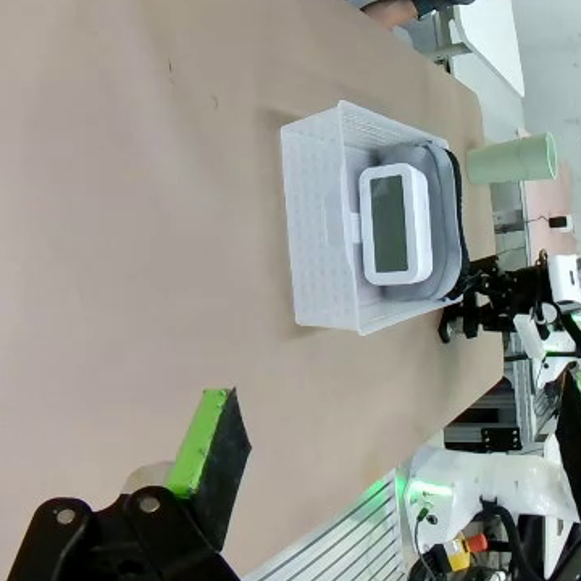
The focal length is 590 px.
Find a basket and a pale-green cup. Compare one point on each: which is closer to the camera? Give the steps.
Basket: at (326, 228), depth ≈ 52.5 cm
Pale-green cup: at (514, 157), depth ≈ 101.6 cm
Compare the depths: 52.5 < 101.6
Closer: basket
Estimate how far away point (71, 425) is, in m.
0.324
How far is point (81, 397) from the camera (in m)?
0.335
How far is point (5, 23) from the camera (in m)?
0.306
